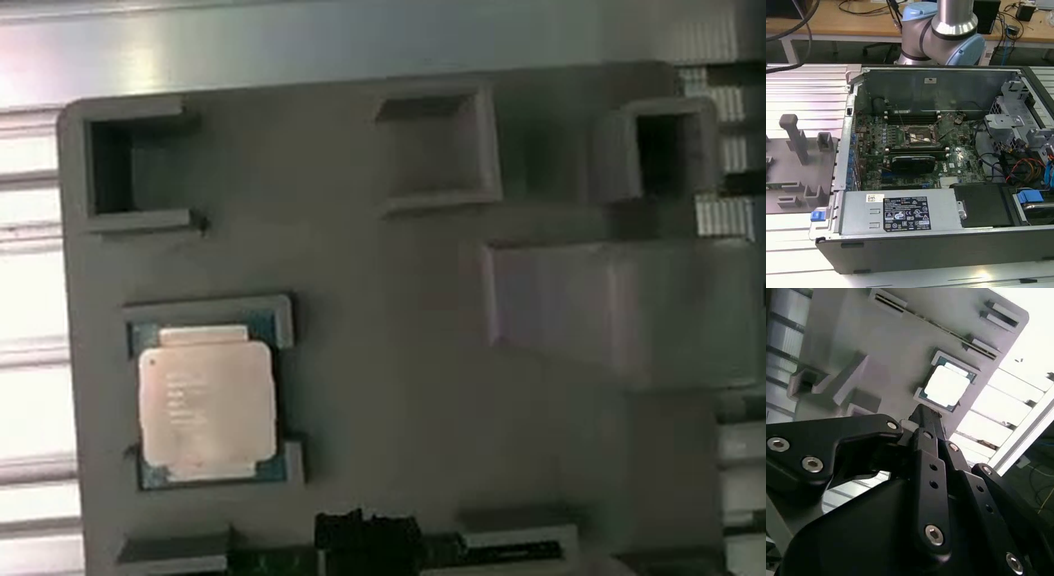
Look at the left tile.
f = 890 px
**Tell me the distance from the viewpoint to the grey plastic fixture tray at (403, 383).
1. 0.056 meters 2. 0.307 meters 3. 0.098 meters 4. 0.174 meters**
2

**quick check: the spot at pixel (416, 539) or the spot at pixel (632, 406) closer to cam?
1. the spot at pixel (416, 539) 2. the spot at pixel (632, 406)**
1

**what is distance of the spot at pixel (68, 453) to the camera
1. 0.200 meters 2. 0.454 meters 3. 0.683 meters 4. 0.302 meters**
4

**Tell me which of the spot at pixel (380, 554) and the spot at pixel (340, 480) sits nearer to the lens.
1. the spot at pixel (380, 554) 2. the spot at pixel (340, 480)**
1

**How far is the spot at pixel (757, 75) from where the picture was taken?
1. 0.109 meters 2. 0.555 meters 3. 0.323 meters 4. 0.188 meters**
3

